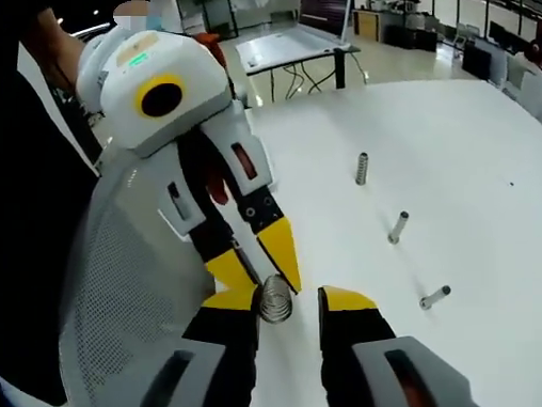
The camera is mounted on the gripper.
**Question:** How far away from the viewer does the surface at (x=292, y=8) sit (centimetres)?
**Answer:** Estimated at 382.4 cm.

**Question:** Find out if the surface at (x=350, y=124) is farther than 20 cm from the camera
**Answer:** Yes

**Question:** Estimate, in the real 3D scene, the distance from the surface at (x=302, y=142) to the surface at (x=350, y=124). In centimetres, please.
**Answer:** About 12.5 cm.

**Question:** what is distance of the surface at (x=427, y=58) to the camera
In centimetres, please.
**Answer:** It's 274.7 cm away.

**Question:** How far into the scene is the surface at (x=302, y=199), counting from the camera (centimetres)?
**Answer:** It's 35.5 cm away.

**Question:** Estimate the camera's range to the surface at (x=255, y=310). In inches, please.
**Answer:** Estimated at 3.7 in.

